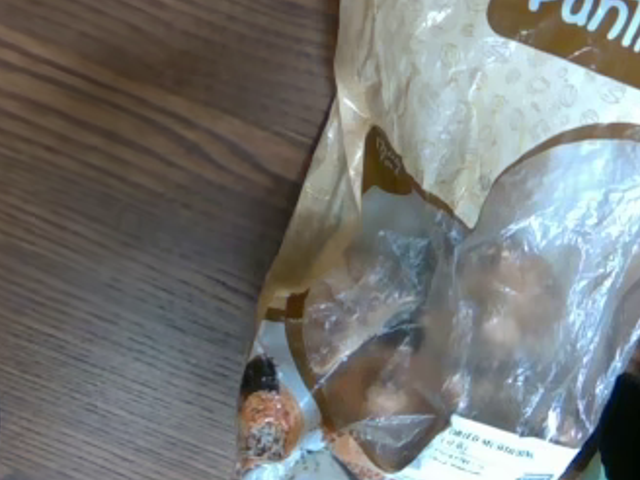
Relative to the jaws, the side-to-side position of the brown snack bag at pixel (603, 12) is 0.080 m to the right.
The axial distance from the jaws to the brown snack bag at pixel (603, 12) is 0.090 m.
Going by the hand-eye camera, the hand must shift toward the brown snack bag at pixel (603, 12) up.
